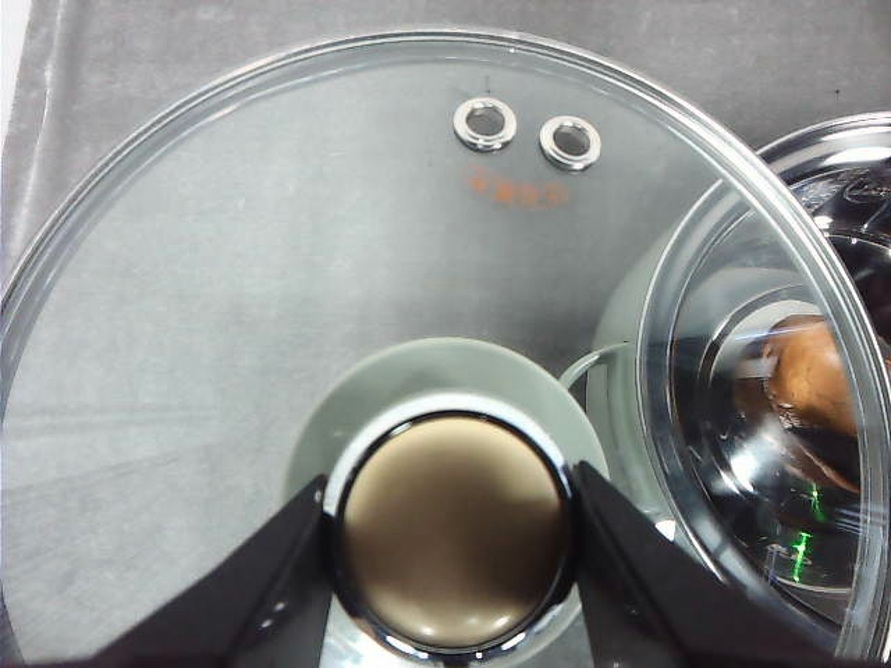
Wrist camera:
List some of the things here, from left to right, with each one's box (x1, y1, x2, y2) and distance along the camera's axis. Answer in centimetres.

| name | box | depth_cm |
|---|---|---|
| light green mug | [284, 338, 608, 665] | 12.0 |
| brown round food | [342, 416, 568, 649] | 10.6 |
| brown round food | [763, 316, 858, 437] | 32.3 |

